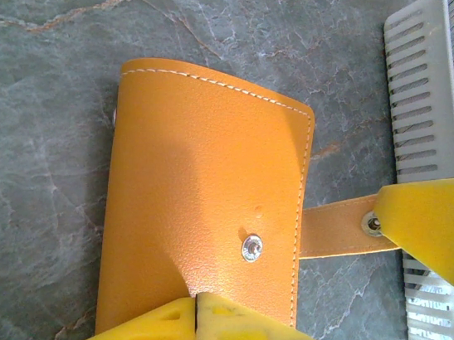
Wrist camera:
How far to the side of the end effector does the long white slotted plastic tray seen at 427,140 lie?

right by 5.8in

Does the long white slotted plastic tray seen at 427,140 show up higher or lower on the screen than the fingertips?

higher

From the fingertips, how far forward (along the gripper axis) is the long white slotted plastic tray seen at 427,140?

about 5.4in

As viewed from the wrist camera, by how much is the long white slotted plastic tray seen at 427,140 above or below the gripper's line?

up by 0.4in

